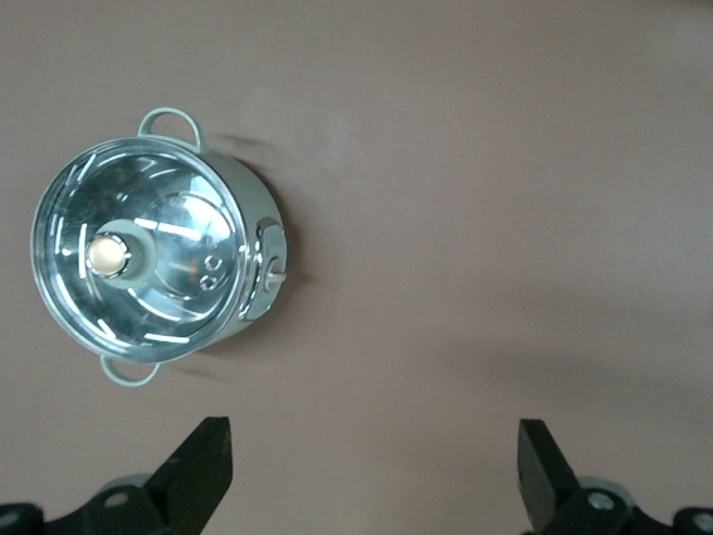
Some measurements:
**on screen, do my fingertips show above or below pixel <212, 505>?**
above

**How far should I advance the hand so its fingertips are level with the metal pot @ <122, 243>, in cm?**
30.4 cm

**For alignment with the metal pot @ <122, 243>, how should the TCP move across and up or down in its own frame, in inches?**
10.3 in to the left, then 2.1 in up

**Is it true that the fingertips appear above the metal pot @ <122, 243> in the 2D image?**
no

